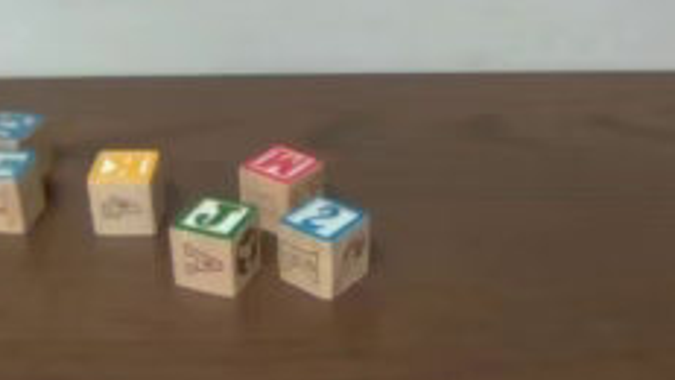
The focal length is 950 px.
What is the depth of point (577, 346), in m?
0.38
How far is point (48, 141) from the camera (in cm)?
54.4
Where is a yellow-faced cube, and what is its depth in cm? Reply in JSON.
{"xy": [124, 176], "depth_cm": 44.3}
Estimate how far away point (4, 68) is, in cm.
62.6
